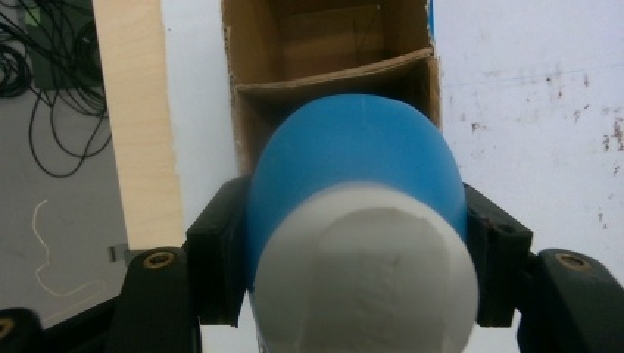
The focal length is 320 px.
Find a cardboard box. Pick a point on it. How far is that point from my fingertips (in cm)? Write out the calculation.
Where the fingertips would meet: pixel (341, 195), depth ≈ 11.2 cm
Cardboard box: pixel (312, 49), depth ≈ 29.9 cm
Forward = object depth − fingertip depth = 29.9 − 11.2 = 18.7 cm
Right of the fingertips ≈ -0.9 cm
Down from the fingertips ≈ -12.6 cm
Distance = √(forward² + right² + down²) = √(18.7² + (-0.9)² + (-12.6)²) = 22.6 cm
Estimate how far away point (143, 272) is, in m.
0.064
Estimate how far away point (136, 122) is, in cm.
34.3
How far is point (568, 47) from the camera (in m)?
0.285
